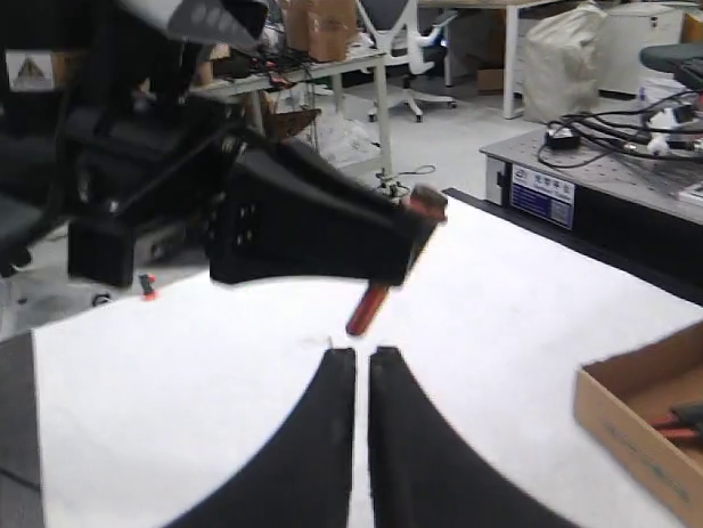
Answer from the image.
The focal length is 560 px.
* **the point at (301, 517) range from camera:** 2.7 in
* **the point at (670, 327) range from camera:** 21.4 in
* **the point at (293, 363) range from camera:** 22.3 in
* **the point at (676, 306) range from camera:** 22.5 in
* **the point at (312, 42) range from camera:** 93.7 in
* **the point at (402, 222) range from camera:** 7.9 in
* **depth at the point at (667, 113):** 28.5 in
